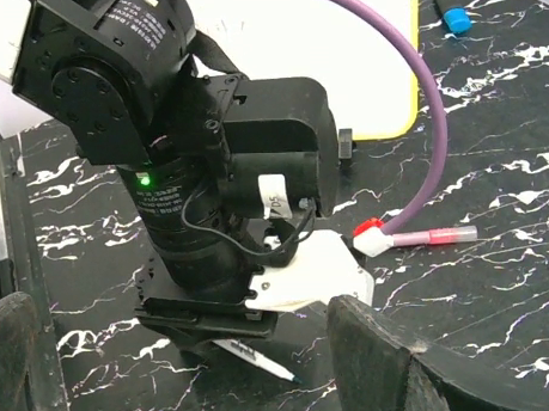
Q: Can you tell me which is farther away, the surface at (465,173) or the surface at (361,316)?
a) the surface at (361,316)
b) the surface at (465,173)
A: b)
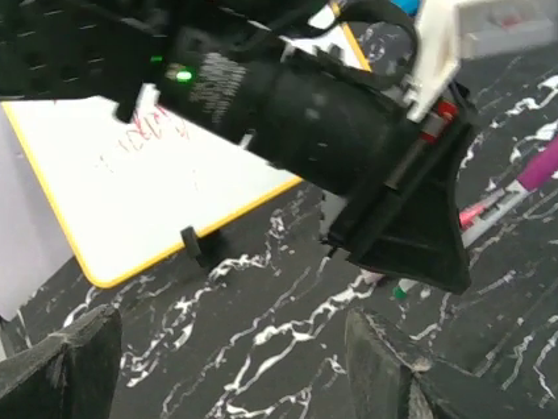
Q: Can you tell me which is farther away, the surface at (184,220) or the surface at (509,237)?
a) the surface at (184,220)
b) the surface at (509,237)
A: a)
